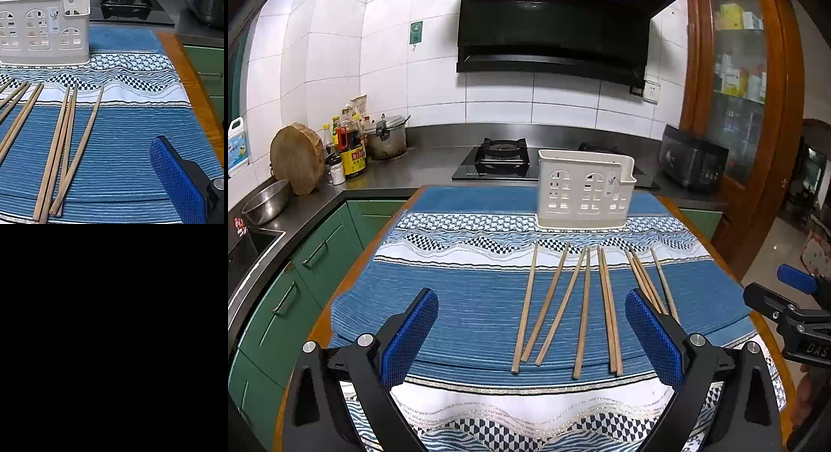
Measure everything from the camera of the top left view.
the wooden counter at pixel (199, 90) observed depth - 16.9 inches
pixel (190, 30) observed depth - 27.5 inches
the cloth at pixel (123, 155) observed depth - 11.8 inches
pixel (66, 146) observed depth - 11.6 inches
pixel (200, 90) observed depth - 17.0 inches
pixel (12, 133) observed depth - 11.6 inches
